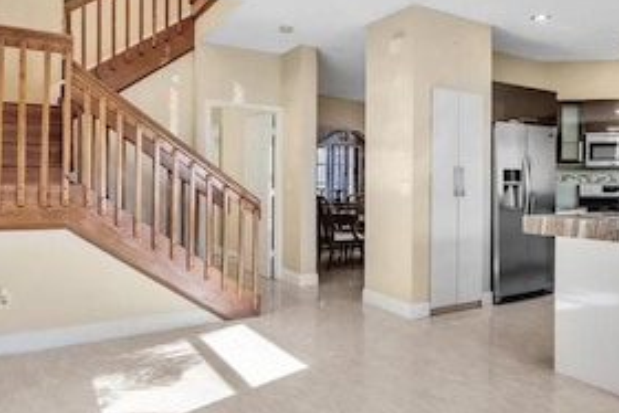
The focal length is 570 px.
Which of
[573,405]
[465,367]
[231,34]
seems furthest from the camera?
[231,34]

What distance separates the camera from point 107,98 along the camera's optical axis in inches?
179

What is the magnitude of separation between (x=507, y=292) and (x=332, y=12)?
315 cm

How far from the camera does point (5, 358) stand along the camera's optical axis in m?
4.20

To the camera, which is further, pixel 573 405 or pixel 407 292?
pixel 407 292

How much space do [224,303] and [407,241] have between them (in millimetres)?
1638

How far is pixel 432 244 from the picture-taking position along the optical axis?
16.3 feet

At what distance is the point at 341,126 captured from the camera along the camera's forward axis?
30.0ft

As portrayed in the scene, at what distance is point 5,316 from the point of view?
14.2 ft

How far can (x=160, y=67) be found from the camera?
20.7 feet

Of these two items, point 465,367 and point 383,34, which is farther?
point 383,34

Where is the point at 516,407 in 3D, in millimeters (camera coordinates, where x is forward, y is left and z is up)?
(2790, -1083, -1044)

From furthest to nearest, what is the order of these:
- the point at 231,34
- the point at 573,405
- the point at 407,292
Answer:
the point at 231,34
the point at 407,292
the point at 573,405

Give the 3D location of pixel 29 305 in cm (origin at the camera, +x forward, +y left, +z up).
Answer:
(441, 186, -70)

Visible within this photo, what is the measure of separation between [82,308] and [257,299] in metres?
1.36

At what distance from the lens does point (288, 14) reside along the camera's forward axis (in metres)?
5.27

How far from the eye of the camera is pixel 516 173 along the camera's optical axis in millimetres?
5526

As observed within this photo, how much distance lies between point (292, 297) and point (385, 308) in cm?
114

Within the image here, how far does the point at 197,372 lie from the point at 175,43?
3912mm

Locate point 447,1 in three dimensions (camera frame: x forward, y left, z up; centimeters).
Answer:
(460, -117, 169)

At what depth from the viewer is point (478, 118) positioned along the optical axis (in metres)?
5.22

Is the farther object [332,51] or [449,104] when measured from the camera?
[332,51]

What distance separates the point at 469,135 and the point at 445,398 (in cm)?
288
